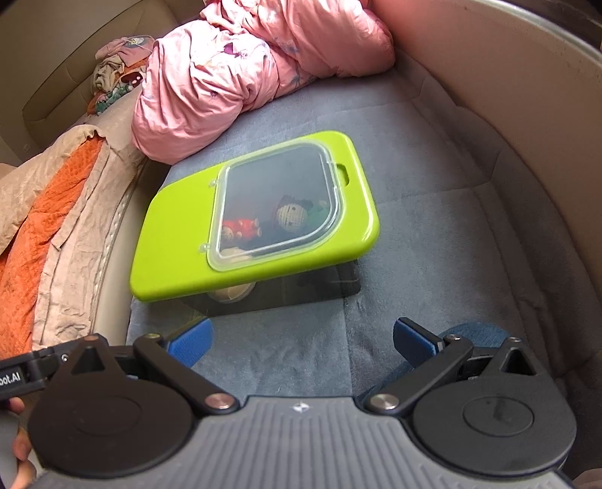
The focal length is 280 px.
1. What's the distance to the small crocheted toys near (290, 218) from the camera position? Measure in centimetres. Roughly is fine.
approximately 34 centimetres
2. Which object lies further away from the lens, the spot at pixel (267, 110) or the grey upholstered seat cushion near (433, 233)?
the spot at pixel (267, 110)
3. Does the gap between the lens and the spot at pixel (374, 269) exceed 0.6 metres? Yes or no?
no
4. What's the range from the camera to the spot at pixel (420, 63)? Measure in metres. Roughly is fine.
approximately 0.59 metres
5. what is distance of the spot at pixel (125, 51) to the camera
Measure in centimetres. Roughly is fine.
approximately 110 centimetres
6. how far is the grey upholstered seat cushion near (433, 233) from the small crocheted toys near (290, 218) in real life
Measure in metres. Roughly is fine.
approximately 0.24 metres
